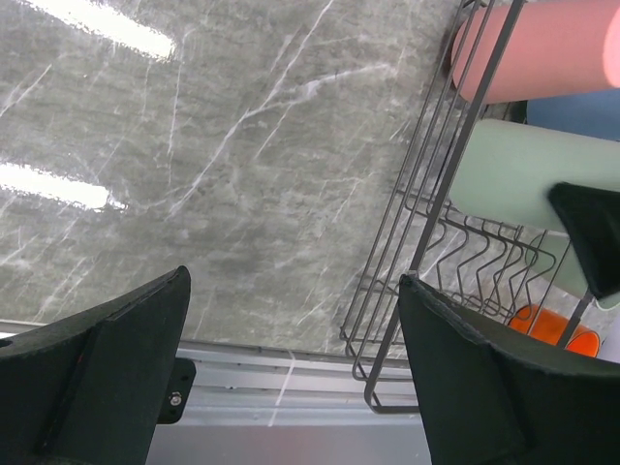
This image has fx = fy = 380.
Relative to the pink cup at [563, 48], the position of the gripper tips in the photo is lower.
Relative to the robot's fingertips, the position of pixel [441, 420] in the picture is lower.
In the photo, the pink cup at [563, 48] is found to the right of the gripper.
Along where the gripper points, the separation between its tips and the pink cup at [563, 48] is 20.0 cm.
